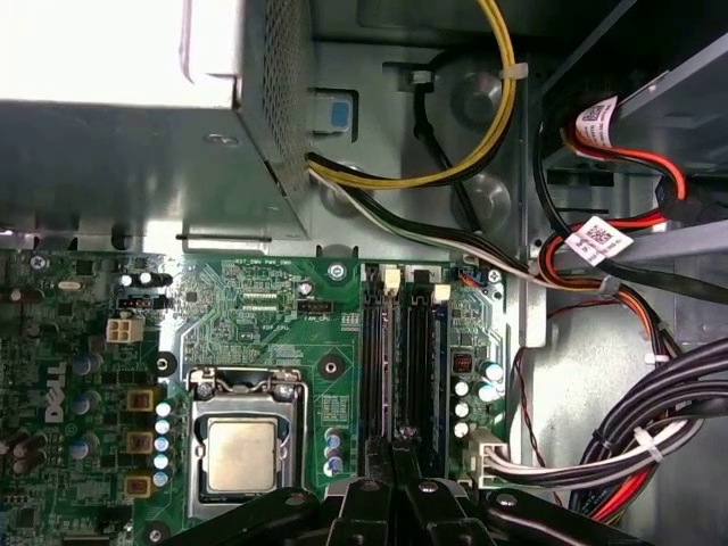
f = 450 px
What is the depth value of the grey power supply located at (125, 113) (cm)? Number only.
6.7
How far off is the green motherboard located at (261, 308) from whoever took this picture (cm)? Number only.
20.4
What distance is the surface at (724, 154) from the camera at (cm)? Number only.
18.9
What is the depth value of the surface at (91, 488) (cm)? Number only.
19.6
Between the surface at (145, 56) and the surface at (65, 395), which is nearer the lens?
surface at (145, 56)
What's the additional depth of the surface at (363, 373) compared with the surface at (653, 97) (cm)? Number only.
6.3
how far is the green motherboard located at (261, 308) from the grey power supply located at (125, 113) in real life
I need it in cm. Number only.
14.3
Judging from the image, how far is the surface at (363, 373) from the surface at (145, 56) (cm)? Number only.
16.0
